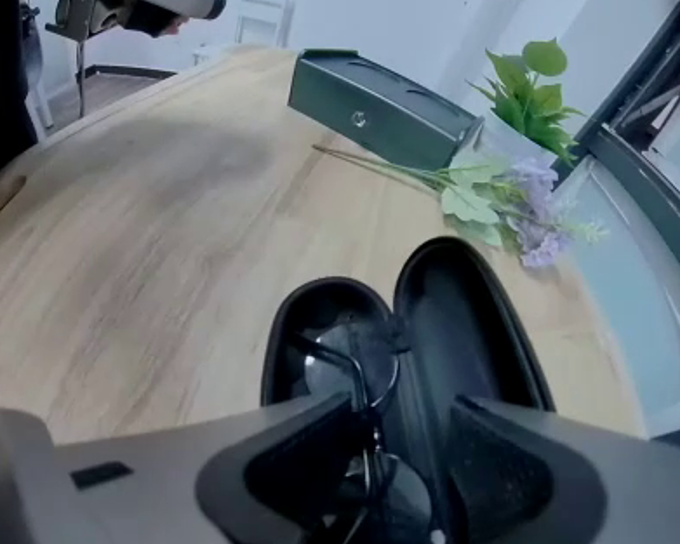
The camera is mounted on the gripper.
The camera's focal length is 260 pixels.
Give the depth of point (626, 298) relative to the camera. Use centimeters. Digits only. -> 41.4
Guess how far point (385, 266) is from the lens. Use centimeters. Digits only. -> 21.8
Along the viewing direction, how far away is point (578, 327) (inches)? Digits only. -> 8.7
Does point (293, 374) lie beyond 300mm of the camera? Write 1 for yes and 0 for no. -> 0
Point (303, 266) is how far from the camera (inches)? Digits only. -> 7.9
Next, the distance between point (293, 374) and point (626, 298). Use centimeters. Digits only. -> 78.6
